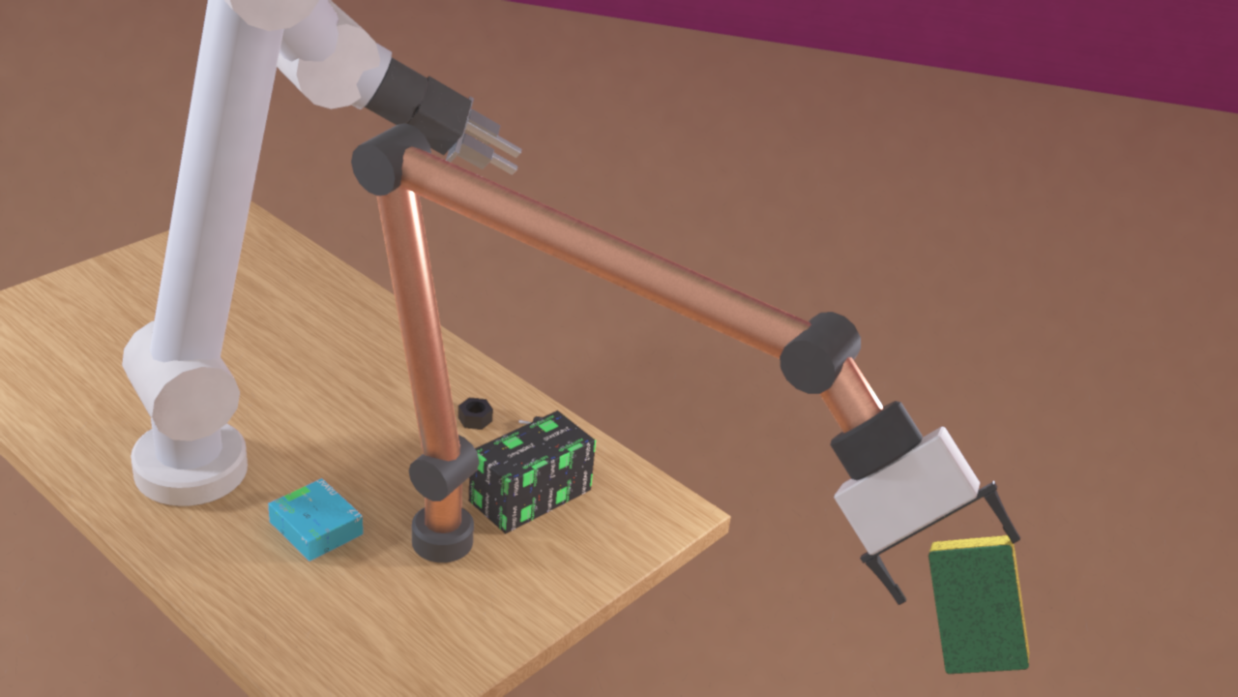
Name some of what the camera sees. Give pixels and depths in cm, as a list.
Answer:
- nut (475,413): 172.5 cm
- sponge (979,605): 117.1 cm

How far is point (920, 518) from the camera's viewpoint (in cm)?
116.9

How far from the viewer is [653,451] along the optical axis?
2.733 metres

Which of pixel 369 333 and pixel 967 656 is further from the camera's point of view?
pixel 369 333

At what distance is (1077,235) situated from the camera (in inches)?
142.66

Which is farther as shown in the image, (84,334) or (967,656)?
(84,334)

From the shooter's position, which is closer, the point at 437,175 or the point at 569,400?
the point at 437,175

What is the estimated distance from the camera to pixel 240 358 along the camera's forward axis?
180.8cm

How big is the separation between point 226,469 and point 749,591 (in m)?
1.133

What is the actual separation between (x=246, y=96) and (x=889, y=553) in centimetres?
160.2

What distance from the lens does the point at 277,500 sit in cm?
155.1

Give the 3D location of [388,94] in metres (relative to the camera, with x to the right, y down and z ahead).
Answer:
(-0.258, -0.284, 1.542)

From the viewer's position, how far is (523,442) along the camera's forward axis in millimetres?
1595

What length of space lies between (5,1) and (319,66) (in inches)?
127.80

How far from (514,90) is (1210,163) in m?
2.061

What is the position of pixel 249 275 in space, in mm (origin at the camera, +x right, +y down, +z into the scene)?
(-529, -104, 1971)

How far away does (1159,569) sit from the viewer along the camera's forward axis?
101.66 inches

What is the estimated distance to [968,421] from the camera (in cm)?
290.9
